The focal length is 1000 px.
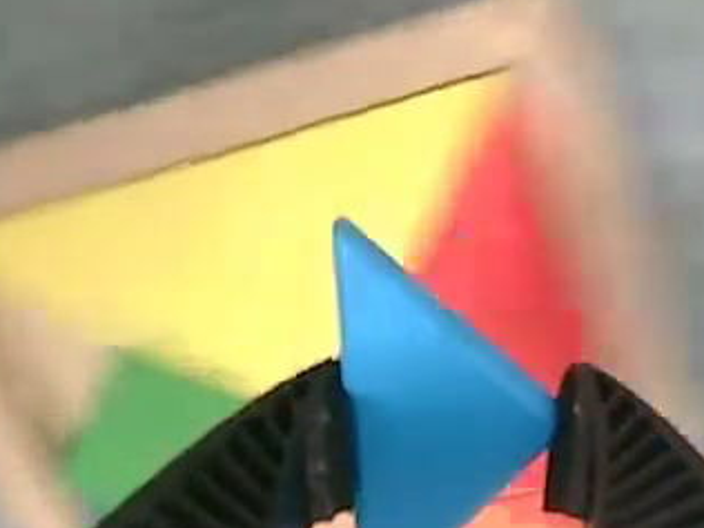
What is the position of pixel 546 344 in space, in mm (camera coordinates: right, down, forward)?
(33, 14, 170)

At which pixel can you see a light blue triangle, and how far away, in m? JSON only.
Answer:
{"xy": [408, 330], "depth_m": 0.119}

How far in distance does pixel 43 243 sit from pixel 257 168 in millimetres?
37

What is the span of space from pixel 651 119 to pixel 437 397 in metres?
0.07

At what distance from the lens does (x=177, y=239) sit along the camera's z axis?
0.17 metres

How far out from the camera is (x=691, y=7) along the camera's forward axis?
15.7 centimetres

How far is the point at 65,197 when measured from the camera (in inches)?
6.47

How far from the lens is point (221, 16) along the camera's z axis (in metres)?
0.16

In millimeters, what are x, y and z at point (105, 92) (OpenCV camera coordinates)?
(-39, -28, 167)

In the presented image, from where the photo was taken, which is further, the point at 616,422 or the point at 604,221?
the point at 604,221

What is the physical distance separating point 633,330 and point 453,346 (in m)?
0.07

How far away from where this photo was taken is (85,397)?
0.19 metres

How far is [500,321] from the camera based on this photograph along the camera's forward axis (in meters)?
0.17

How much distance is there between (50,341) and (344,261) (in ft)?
0.28

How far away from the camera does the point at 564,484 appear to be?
0.11m

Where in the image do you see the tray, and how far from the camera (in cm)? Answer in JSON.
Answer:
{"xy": [192, 116], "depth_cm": 15.7}

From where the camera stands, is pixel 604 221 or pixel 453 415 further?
pixel 604 221

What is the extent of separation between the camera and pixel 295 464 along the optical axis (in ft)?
0.36

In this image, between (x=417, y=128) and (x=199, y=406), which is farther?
(x=199, y=406)
